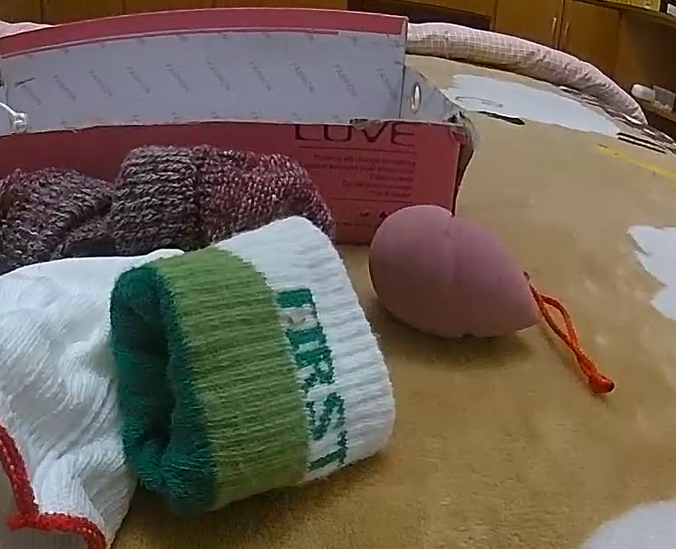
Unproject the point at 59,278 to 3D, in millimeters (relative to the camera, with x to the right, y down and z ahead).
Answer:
(-65, -1, 119)

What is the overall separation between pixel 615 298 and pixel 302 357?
0.158 metres

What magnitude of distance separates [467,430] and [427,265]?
0.155 feet

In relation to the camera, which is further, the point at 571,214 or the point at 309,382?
the point at 571,214

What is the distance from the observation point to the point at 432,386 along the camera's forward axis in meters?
0.149

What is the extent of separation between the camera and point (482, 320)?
0.521ft

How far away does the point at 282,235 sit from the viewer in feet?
0.415

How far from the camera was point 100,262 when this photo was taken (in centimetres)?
13.4

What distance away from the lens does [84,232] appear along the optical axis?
157mm

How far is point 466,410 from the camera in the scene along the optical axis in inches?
5.58

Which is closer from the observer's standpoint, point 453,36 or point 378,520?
point 378,520

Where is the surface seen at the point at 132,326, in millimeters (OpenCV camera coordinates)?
(-39, 9, 101)

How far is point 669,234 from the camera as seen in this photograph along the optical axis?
0.303m

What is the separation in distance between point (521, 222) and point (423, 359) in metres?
0.139

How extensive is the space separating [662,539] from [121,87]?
0.370m

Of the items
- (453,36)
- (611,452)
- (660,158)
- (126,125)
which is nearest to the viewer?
(611,452)

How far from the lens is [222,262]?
4.34 inches

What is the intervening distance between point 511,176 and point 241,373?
0.286m

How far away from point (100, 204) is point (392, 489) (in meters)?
0.124

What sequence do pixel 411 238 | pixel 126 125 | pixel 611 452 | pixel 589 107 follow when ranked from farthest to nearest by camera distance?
pixel 589 107 > pixel 126 125 > pixel 411 238 > pixel 611 452

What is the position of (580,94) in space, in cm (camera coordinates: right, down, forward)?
(46.6, -36.4, 96.0)

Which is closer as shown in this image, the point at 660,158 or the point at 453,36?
the point at 660,158

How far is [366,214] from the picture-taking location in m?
0.215
